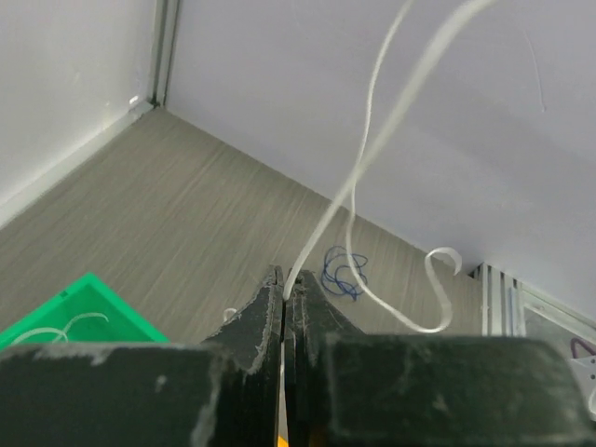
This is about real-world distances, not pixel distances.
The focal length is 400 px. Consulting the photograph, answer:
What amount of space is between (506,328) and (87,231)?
0.706m

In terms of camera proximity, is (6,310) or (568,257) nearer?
(6,310)

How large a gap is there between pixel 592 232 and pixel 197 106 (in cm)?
75.4

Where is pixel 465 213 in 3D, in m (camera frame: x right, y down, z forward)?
(0.312, -0.018, 0.750)

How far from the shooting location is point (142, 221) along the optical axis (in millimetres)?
592

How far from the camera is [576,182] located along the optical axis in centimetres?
64.4

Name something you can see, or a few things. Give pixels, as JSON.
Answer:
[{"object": "thin white cable", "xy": [358, 169]}]

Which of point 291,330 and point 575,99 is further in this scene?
point 575,99

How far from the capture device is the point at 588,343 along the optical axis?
77.3 centimetres

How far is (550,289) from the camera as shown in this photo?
31.40 inches

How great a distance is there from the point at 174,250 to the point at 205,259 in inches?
1.78

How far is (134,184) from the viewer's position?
0.626 metres

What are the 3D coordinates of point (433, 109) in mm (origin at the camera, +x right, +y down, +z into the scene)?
(217, -183, 643)

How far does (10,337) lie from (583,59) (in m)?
0.746

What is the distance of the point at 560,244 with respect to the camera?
2.388 ft

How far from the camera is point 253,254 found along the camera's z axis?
62.6 cm

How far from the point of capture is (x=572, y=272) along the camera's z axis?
2.488 feet

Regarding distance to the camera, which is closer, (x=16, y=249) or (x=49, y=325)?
(x=49, y=325)
